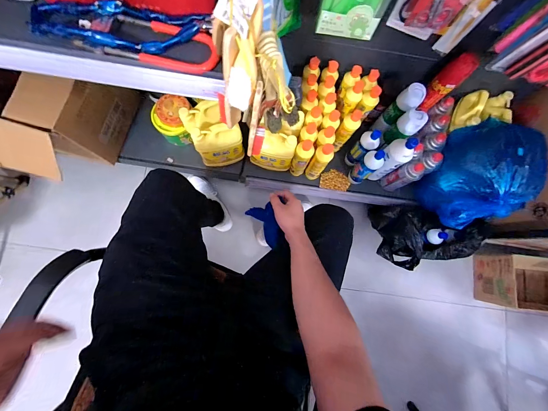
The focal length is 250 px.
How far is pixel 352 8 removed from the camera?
446mm

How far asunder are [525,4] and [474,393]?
1.32 metres

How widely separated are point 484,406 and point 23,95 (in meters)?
1.91

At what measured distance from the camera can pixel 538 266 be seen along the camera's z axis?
3.302 ft

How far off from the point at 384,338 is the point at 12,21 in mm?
1734

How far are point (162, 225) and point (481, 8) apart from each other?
758 millimetres

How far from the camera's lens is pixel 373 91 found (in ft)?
2.52

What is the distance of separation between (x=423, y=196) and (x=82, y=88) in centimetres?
107.5

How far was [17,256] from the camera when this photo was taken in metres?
1.04

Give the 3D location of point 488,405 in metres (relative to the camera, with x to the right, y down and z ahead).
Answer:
(0.850, 0.795, 0.989)

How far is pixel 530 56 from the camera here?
1.563 feet

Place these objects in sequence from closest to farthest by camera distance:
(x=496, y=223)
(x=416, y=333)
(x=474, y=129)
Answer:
1. (x=474, y=129)
2. (x=496, y=223)
3. (x=416, y=333)

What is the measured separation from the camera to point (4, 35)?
50.1cm

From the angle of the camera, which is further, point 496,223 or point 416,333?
point 416,333

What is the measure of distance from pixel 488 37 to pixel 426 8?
0.32 m

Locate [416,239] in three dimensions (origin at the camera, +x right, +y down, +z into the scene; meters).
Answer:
(0.489, 0.116, 0.853)

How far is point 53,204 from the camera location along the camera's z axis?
3.538ft

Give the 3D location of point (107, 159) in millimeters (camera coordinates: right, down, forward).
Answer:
(-567, -156, 851)

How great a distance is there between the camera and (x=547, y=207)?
0.74m

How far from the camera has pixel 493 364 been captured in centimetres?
101.8

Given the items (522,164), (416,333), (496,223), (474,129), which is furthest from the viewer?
(416,333)

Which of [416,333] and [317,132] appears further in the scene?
[416,333]

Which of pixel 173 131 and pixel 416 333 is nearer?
pixel 173 131
